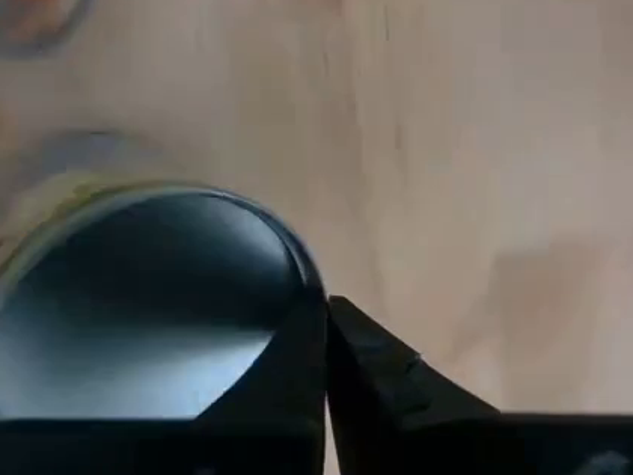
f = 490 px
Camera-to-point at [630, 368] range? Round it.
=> about 0.23 m
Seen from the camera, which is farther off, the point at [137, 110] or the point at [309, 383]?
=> the point at [137, 110]
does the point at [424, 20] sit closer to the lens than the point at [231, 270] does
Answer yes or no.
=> no
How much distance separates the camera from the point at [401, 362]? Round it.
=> about 0.07 m
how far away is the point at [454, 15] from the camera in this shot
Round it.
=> about 0.17 m
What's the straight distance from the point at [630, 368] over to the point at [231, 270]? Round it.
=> about 0.22 m
